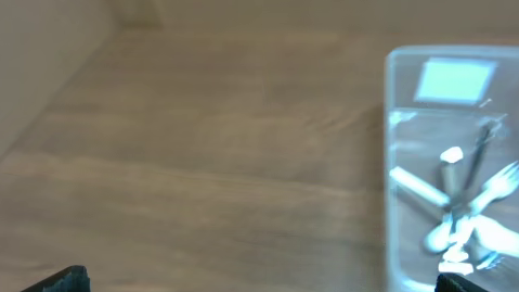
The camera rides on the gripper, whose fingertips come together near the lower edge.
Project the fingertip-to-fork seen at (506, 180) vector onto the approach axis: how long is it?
11.7 inches

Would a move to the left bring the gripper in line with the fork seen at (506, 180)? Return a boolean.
False

